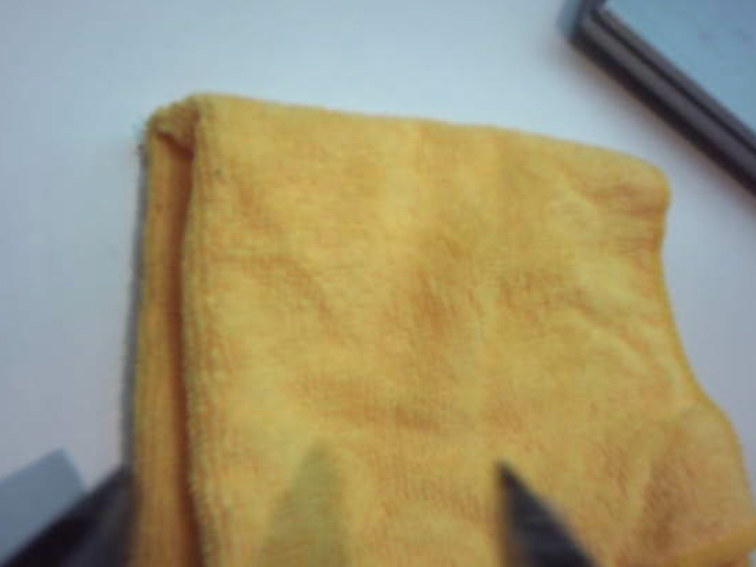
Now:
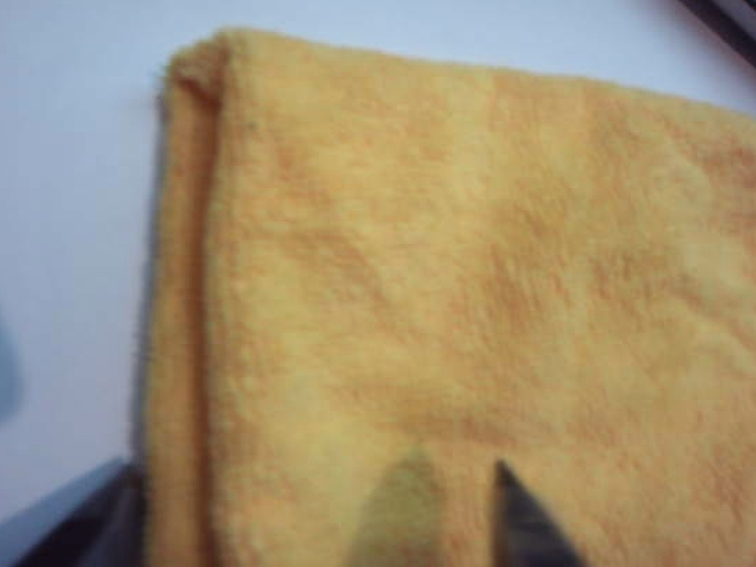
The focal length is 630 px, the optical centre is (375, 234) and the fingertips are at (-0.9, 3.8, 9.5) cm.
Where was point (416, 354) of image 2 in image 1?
[355, 355]
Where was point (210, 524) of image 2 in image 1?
[189, 489]
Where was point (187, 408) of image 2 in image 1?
[168, 399]
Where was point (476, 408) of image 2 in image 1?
[405, 399]
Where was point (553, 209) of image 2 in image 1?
[467, 236]
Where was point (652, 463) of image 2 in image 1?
[552, 445]
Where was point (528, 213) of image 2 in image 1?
[447, 239]
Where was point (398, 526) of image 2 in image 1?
[341, 494]
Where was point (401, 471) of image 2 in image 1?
[343, 450]
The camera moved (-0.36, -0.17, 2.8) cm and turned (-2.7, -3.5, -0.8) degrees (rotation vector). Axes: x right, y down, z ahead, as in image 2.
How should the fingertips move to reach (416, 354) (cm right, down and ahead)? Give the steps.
In image 1: (355, 355)
Lens distortion: small
Without the rotation = (355, 355) rotated by (2.7, 3.5, 0.8) degrees = (392, 324)
Parallax in y = 324 - 354 = -30 px
Pixels from centre = 324 - 234 = 90 px
Depth = (focal length * move down - pixels from centre * move ahead) / parallax = (630 * (-0.17) - 90 * 2.8) / (-30) = (-107.1 - 252) / (-30) = -359.1 / (-30) = 12.0 cm
Right of the camera = (x - centre x) * depth / focal length = (416 - 375) * 12.0 / 630 = 0.8 cm
Down from the camera = (y - centre y) * depth / focal length = (354 - 234) * 12.0 / 630 = 2.3 cm
From the fingertips = (right, down, depth) - fingertips = (0.8, 2.3, 12.0) - (-0.9, 3.8, 9.5) = (1.7, -1.5, 2.5) cm
If I closed now, would that point be between the fingertips? no
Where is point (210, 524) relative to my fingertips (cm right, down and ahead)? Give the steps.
In image 1: (189, 489)
Lens distortion: small
Without the rotation = (189, 489) rotated by (2.7, 3.5, 0.8) degrees = (230, 449)
Parallax in y = 449 - 524 = -75 px
Pixels from centre = 449 - 234 = 215 px
Depth = (focal length * move down - pixels from centre * move ahead) / parallax = (630 * (-0.17) - 215 * 2.8) / (-75) = (-107.1 - 602) / (-75) = -709.1 / (-75) = 9.5 cm
Right of the camera = (x - centre x) * depth / focal length = (210 - 375) * 9.5 / 630 = -2.5 cm
Down from the camera = (y - centre y) * depth / focal length = (524 - 234) * 9.5 / 630 = 4.4 cm
From the fingertips = (right, down, depth) - fingertips = (-2.5, 4.4, 9.5) - (-0.9, 3.8, 9.5) = (-1.6, 0.6, 0.0) cm
If I closed now, would that point be between the fingertips? yes
